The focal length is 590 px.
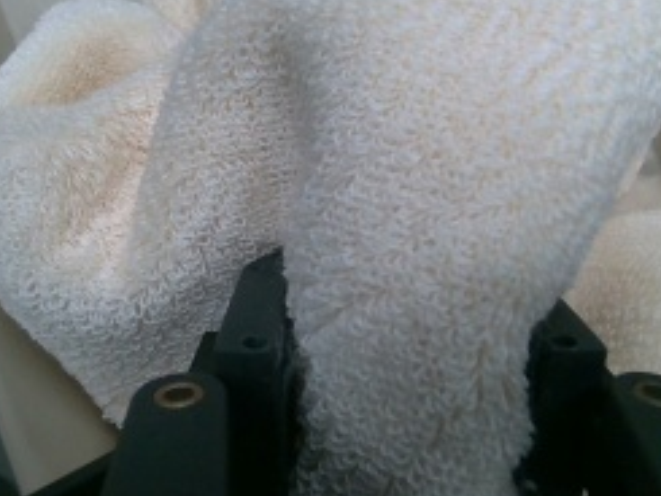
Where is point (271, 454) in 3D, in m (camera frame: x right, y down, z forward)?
(-0.008, 0.028, 0.077)

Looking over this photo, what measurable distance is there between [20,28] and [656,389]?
21.1 centimetres

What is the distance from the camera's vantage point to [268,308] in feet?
0.28

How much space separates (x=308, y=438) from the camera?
8.1cm

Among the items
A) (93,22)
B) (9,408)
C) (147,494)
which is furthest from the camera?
(93,22)

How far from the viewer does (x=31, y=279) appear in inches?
3.66

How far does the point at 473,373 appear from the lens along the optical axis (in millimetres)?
76

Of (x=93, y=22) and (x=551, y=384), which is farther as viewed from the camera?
(x=93, y=22)

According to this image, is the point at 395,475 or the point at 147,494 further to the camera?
the point at 395,475

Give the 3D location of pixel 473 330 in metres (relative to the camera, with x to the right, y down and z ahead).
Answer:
(0.019, 0.011, 0.077)

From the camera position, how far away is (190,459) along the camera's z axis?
60 mm

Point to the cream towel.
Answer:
[451, 187]

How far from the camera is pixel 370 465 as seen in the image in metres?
0.08

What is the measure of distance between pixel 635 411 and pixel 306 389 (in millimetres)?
41

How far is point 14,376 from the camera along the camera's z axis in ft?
0.33

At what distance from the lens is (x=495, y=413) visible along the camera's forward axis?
0.250ft
